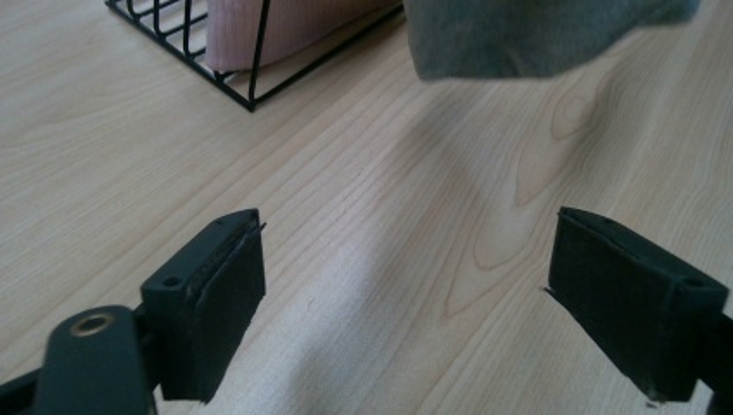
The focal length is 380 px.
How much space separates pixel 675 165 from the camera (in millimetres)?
208

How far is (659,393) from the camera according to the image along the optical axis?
6.7 cm

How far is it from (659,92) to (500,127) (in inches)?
4.60

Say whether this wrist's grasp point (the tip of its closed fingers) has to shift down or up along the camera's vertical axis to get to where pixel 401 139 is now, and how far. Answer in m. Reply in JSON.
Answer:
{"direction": "up", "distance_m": 0.046}

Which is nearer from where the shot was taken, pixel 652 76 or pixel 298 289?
pixel 298 289

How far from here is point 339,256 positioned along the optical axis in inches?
6.76

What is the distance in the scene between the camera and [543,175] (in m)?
0.201

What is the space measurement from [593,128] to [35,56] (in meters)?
0.351

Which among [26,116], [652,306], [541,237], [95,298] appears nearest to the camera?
[652,306]

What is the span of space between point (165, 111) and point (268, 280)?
0.414 ft

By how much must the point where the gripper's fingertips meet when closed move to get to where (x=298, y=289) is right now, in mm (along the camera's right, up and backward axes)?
(-39, -28, -49)

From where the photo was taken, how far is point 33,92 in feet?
0.726

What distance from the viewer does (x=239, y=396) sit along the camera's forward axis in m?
0.140

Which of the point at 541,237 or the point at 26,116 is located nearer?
the point at 541,237

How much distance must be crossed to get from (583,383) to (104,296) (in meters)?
0.199

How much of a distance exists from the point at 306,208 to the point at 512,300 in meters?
0.104

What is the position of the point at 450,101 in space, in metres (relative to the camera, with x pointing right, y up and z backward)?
(0.051, 0.065, -0.229)

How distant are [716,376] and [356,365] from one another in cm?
11.1

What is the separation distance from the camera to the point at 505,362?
149 mm

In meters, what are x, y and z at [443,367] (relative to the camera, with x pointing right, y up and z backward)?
(0.030, -0.063, -0.148)

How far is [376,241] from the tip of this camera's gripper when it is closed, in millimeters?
64

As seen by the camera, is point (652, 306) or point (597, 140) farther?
point (597, 140)

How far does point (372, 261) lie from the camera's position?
0.171 metres

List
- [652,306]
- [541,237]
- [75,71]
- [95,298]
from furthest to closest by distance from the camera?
[75,71] → [541,237] → [95,298] → [652,306]

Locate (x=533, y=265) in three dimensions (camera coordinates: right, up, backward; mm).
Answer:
(76, -27, -172)

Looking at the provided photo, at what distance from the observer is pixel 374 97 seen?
0.229m

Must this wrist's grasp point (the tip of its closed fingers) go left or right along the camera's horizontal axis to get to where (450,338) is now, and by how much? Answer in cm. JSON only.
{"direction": "right", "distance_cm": 2.5}
